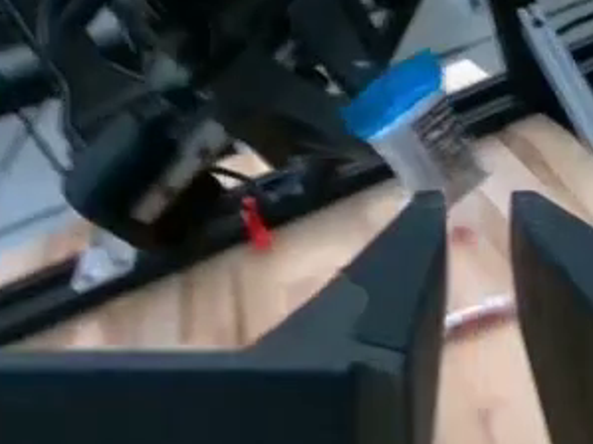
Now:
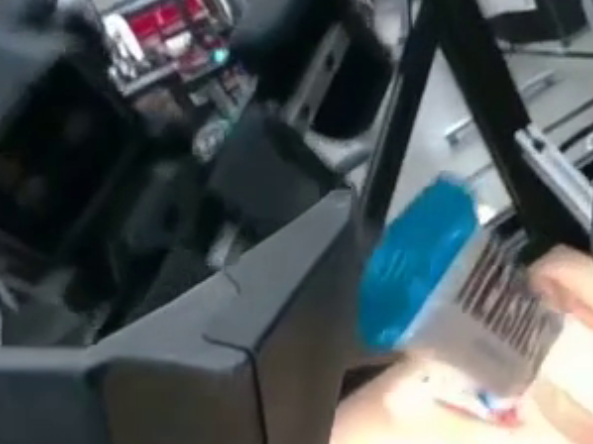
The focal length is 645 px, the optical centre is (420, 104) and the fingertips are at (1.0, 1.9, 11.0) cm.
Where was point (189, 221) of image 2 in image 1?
[268, 29]
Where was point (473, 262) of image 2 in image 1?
[428, 108]
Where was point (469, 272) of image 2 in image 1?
[425, 113]
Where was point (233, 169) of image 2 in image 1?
[306, 5]
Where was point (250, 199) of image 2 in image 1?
[313, 30]
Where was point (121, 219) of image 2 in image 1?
[223, 11]
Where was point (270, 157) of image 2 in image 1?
[334, 7]
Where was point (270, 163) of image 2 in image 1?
[333, 11]
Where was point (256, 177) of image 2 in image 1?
[321, 17]
